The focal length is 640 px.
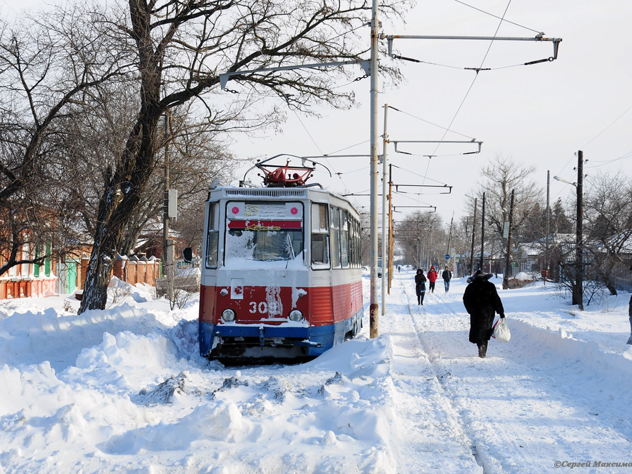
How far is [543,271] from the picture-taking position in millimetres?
30261

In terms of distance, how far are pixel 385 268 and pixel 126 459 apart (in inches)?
778

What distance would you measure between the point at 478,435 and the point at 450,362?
5015 millimetres

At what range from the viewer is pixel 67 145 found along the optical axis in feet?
43.1

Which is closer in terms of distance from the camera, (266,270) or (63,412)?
(63,412)

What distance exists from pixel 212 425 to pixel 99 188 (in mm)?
11121

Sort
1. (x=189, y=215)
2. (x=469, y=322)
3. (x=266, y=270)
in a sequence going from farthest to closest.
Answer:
(x=189, y=215) → (x=469, y=322) → (x=266, y=270)

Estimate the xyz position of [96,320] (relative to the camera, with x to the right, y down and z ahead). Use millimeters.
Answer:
(-4275, 1618, 12367)

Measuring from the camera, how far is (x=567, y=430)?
6.38 meters

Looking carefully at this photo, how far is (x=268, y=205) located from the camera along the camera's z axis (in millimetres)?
10634

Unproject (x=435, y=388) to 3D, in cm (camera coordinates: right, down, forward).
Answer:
(159, 202, 856)

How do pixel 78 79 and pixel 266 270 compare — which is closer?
pixel 266 270

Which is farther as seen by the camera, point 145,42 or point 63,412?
point 145,42

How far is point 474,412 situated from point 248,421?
9.29 feet

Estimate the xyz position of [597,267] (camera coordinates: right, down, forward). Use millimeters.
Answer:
(10423, 1136, 23926)

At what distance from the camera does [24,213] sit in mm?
13011

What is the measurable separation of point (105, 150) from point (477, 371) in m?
8.97

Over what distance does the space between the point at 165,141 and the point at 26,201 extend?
130 inches

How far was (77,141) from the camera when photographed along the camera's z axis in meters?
13.2

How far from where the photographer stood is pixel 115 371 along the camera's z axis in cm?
845

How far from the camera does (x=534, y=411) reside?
7.31 metres

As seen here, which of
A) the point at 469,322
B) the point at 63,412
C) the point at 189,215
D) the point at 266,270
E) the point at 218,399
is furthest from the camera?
the point at 189,215

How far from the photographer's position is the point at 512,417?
699 cm
